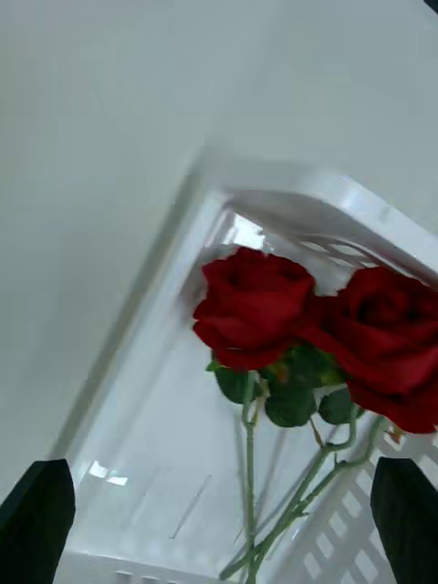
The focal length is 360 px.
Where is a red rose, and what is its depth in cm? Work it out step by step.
Pixel: (248, 308)
Opposite edges: (233, 368), (264, 254)
Size in pixels = sqrt((264 - 233)^2 + (368 - 254)^2) = 118 px
Real size ≈ 7.3 cm
Depth = focal length * real size / size in pixels = 360 * 7.3 / 118 = 22.3 cm
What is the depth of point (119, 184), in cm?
24.4
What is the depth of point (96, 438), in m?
0.272
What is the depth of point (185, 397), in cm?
28.6
